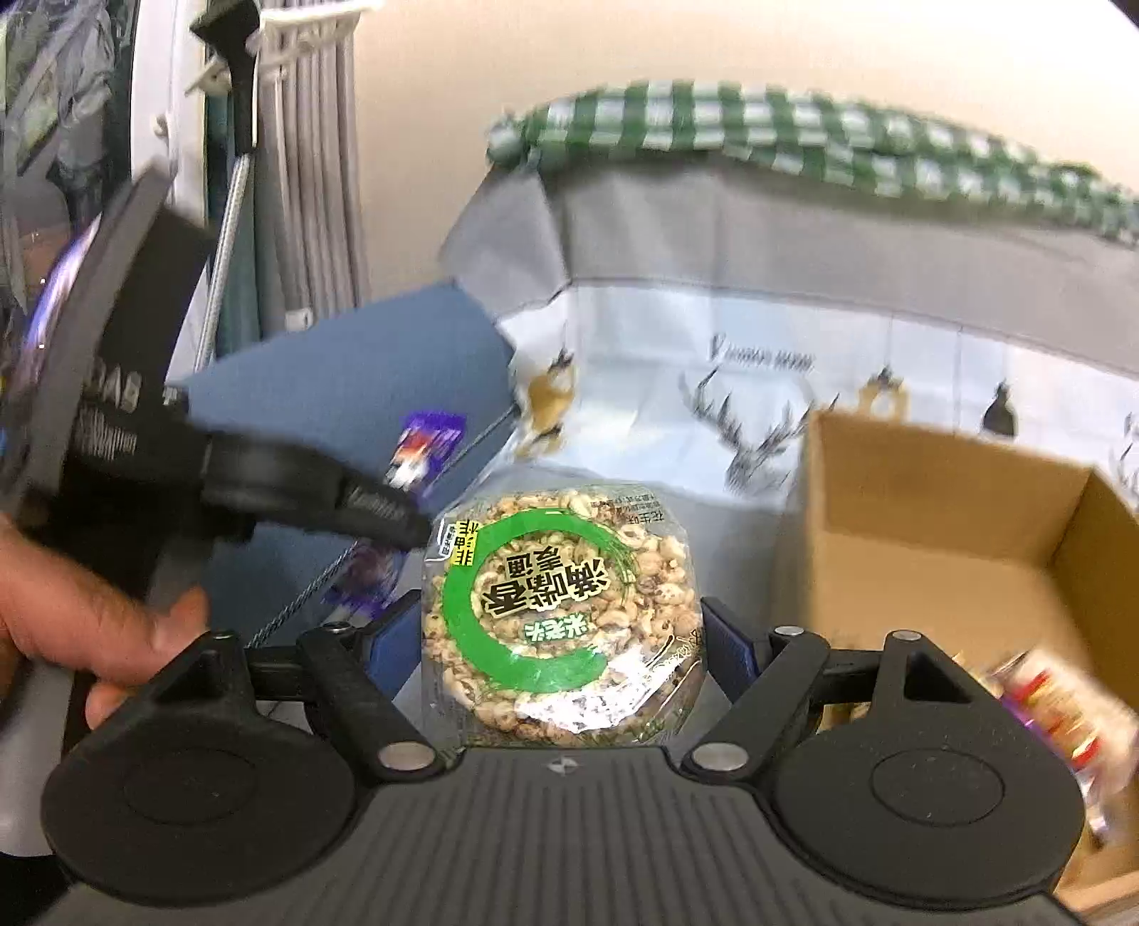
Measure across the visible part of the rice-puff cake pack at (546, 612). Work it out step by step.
Physical size ≈ 6.6 cm
Edges: (423, 612), (701, 612)
Size in the image = 701 − 423 = 278 px
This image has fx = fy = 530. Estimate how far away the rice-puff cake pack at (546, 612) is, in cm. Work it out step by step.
Distance = focal length × physical size / size in the image = 530 × 6.6 / 278 = 12.6 cm
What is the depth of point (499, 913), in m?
0.034
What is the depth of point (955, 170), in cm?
43.1
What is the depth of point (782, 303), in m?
0.561
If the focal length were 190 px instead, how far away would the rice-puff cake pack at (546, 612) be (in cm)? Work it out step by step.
Distance = focal length × physical size / size in the image = 190 × 6.6 / 278 = 4.5 cm
